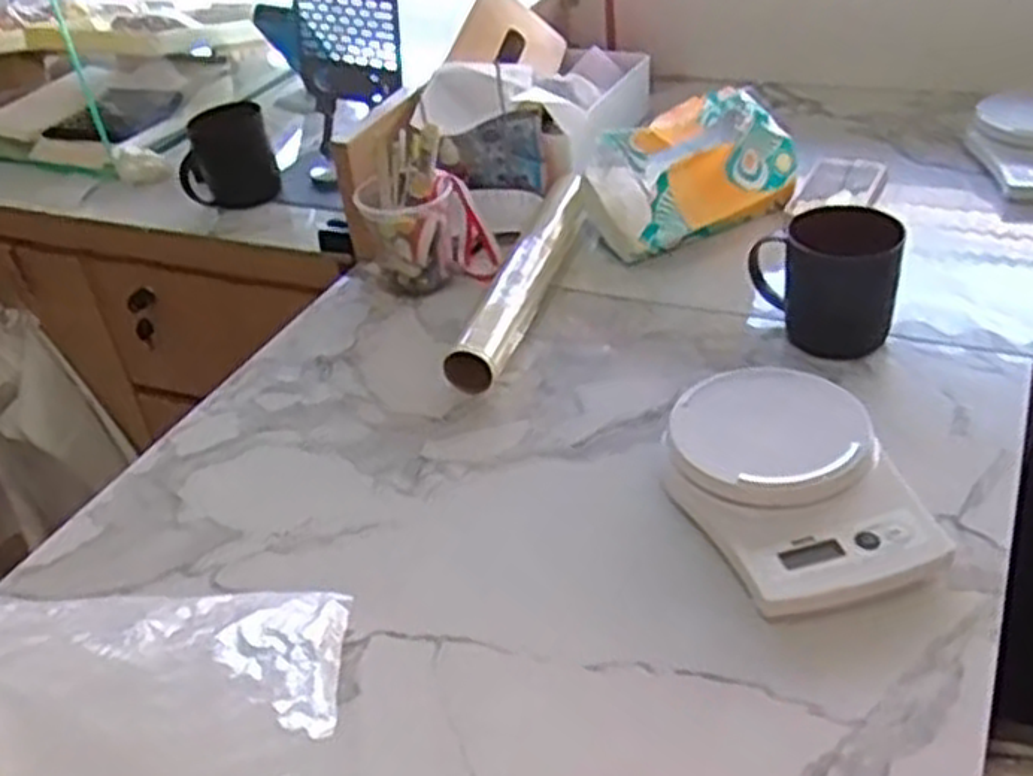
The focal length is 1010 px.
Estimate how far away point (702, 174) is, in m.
0.911
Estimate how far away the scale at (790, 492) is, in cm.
64.8
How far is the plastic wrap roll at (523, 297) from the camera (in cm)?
90.1
